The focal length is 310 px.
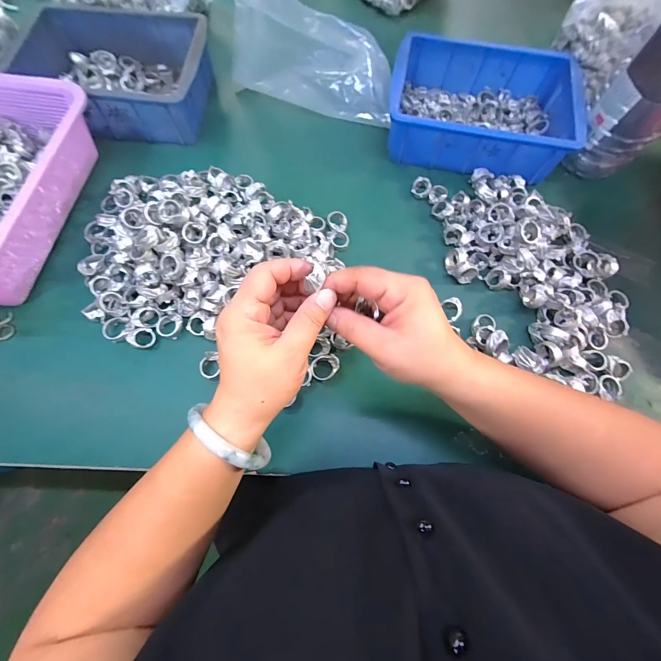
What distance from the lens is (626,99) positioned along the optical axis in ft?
1.208

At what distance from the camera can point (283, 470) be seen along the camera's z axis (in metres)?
0.318

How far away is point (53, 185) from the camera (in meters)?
0.386

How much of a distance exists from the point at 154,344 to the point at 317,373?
0.614ft

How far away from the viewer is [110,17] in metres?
0.453

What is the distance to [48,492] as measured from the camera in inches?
36.86

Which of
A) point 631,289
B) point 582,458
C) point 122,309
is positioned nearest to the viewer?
point 582,458

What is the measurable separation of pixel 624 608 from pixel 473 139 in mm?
454

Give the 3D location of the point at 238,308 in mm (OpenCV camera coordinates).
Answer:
(-59, -14, 198)

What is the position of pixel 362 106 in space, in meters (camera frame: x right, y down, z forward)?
(0.047, -0.326, 0.452)

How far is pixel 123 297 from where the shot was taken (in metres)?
0.349

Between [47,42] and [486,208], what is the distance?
67.5cm

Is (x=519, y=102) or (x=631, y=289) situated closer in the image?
(x=631, y=289)

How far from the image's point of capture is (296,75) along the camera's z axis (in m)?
0.502

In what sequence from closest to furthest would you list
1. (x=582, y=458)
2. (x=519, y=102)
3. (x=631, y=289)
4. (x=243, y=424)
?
(x=243, y=424) → (x=582, y=458) → (x=631, y=289) → (x=519, y=102)

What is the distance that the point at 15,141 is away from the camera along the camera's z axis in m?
0.381

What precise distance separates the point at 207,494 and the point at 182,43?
0.619 m

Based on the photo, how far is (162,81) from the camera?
0.486 m

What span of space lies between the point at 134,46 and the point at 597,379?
786 mm

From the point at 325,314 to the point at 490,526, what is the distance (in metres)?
0.167

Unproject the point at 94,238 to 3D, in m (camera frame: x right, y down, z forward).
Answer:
(-0.293, -0.115, 0.385)

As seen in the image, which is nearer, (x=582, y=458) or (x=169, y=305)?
(x=582, y=458)

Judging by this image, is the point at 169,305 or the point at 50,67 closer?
the point at 169,305
